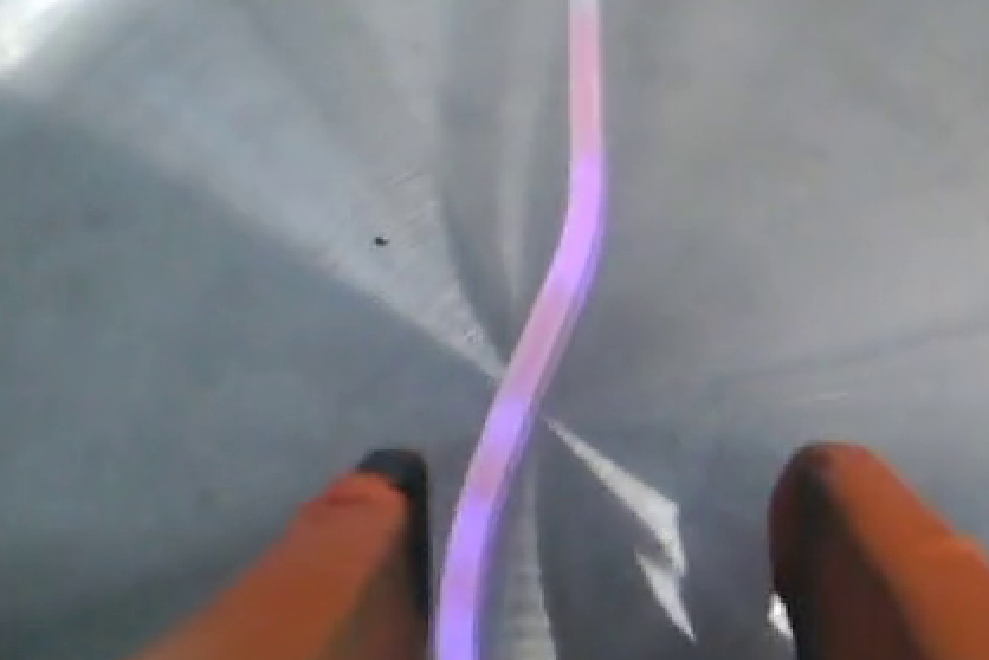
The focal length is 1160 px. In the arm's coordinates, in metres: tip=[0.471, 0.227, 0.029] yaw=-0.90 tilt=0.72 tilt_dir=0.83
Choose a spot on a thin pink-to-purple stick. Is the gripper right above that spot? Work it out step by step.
Thin pink-to-purple stick: pixel (557, 289)
Going straight down, the gripper lands at: (654, 564)
Error right in the image ~ -0.015 m
Error up in the image ~ 0.040 m
Image right, in the arm's axes = (cos(yaw), sin(yaw)) = (cos(-0.90), sin(-0.90)) = (0.622, -0.783)
Image up, in the arm's axes = (-sin(yaw), cos(yaw)) = (0.783, 0.622)
Move = error right * image right + error up * image up = -0.015 * (0.622, -0.783) + 0.040 * (0.783, 0.622) = (0.022, 0.037) m
Target = tip + move = (0.471, 0.227) + (0.022, 0.037) = (0.493, 0.264) m
Distance to move = sqrt(0.022**2 + 0.037**2) = 0.043 m
Lined up (within 0.02 m)? 0.043 >= 0.02, so no
